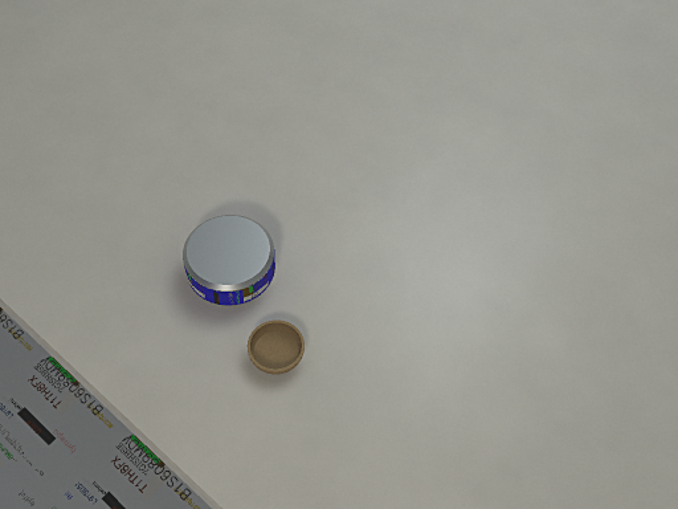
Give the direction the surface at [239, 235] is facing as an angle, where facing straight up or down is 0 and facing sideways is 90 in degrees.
0

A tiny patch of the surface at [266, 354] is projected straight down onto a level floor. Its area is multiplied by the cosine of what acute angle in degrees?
0

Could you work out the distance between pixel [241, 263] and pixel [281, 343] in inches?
3.2

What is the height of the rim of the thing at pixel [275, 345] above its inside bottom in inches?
0.5

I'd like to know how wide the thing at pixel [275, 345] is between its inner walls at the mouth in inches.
1.8

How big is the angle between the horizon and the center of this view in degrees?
57

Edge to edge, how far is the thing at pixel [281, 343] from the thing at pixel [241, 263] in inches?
1.2

